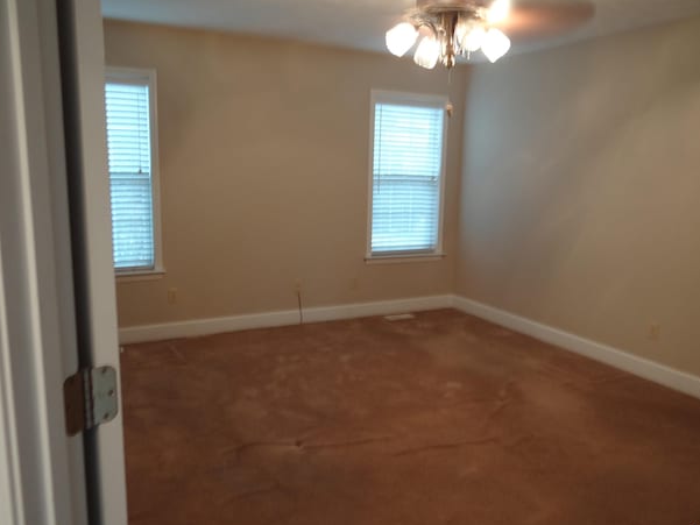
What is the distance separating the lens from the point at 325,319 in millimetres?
5204

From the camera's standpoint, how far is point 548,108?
4567 mm

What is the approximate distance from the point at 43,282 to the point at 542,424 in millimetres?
3034

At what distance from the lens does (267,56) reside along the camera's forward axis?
180 inches

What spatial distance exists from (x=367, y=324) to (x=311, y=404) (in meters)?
1.79

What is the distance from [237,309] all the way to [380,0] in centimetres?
276

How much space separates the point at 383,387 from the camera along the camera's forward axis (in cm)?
369

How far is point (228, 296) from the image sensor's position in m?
4.79

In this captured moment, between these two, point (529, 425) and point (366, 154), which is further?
point (366, 154)

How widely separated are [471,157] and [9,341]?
5143 millimetres

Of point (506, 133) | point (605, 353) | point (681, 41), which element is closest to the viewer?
point (681, 41)

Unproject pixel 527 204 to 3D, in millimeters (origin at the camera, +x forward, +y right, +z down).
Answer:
(4849, 1559, -512)

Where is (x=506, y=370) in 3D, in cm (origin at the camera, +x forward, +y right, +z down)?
(404, 114, 79)

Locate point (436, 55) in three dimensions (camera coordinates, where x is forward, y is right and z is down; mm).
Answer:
(3139, 491, -1181)

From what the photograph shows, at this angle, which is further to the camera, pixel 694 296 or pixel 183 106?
pixel 183 106

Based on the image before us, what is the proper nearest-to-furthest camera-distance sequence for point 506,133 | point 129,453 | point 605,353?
point 129,453 < point 605,353 < point 506,133

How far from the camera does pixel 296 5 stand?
3539 mm

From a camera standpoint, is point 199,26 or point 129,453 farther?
point 199,26

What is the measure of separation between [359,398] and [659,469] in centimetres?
167

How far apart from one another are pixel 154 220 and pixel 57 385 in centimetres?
382

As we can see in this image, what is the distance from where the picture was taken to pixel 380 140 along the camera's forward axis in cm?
520

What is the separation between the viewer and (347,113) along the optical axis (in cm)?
497

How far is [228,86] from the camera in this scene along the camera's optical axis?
4.49 m
